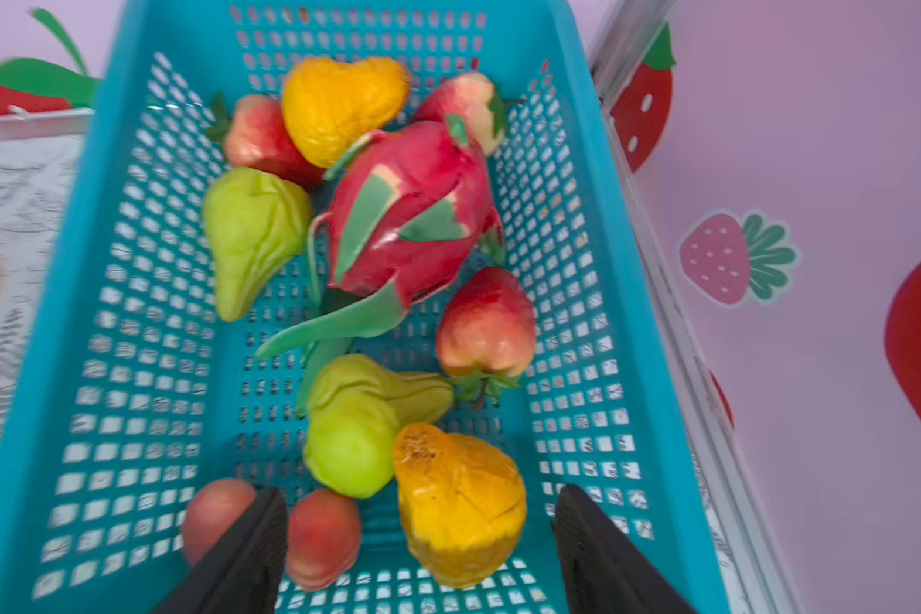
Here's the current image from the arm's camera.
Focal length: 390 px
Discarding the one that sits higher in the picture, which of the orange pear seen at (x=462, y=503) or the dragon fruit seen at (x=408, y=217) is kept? the orange pear
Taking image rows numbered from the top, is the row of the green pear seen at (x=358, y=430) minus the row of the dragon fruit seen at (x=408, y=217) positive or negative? positive
